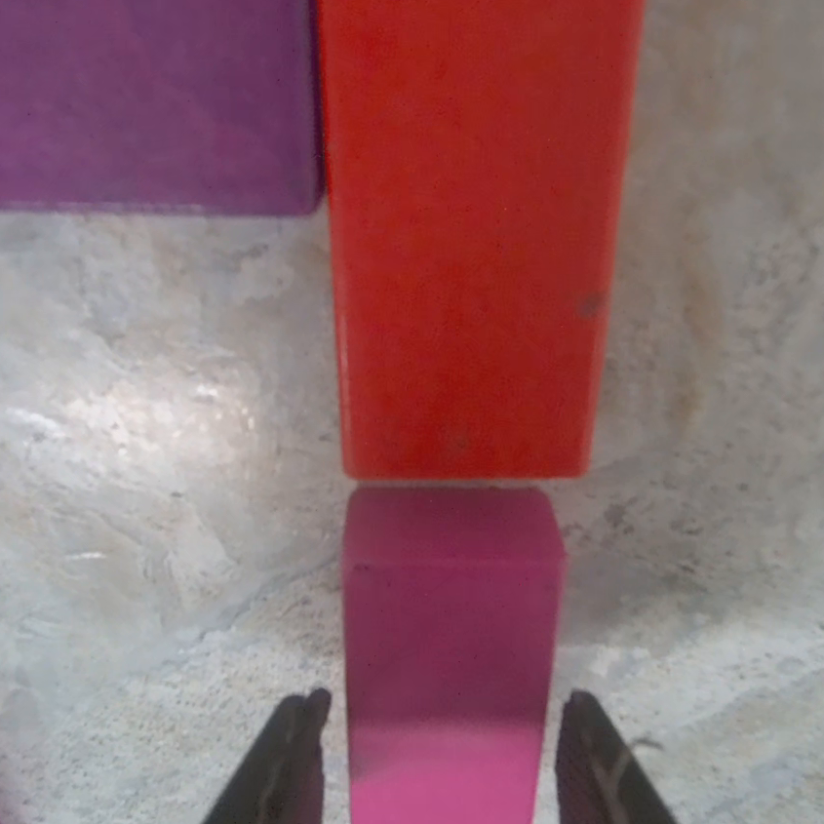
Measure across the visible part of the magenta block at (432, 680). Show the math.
Real size ≈ 2.6 cm
Edges: (346, 680), (549, 682)
Apparent size = √((549 − 346)² + (682 − 680)²) = 203 px
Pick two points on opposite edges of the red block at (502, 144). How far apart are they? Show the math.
Real size ≈ 2.9 cm
Edges: (327, 142), (624, 147)
Apparent size = √((624 − 327)² + (147 − 142)²) = 297 px
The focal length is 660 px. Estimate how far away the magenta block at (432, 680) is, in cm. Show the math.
Distance from the camera = focal length × real size ÷ apparent size = 660 × 2.6 ÷ 203 = 8.5 cm
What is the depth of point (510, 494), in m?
0.086
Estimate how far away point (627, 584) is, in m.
0.105
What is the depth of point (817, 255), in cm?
8.5
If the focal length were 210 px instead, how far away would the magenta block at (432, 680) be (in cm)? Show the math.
Distance from the camera = focal length × real size ÷ apparent size = 210 × 2.6 ÷ 203 = 2.7 cm
